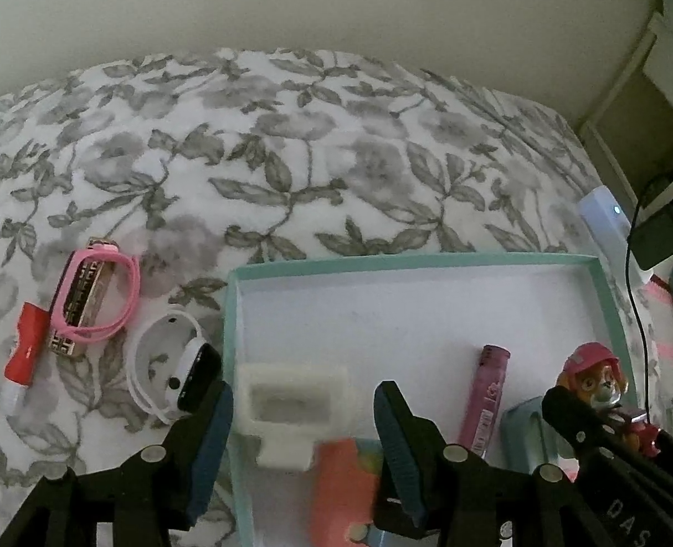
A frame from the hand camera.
<question>Find the depth of the floral bedspread at <247, 144>.
1. 11.4 centimetres
2. 16.7 centimetres
3. 24.5 centimetres
4. 36.0 centimetres</question>
<answer>3</answer>
<question>Find the depth of the gold patterned case at <81, 304>.
1. 3.6 centimetres
2. 16.0 centimetres
3. 33.8 centimetres
4. 7.6 centimetres</question>
<answer>2</answer>
<question>Find the depth of the teal box at <414, 259>.
1. 39.6 centimetres
2. 19.8 centimetres</question>
<answer>2</answer>
<question>Find the depth of the purple tube at <488, 398>.
1. 11.0 centimetres
2. 18.0 centimetres</question>
<answer>2</answer>
<question>Find the depth of the red tube at <24, 351>.
1. 13.8 centimetres
2. 43.6 centimetres
3. 24.6 centimetres</question>
<answer>1</answer>
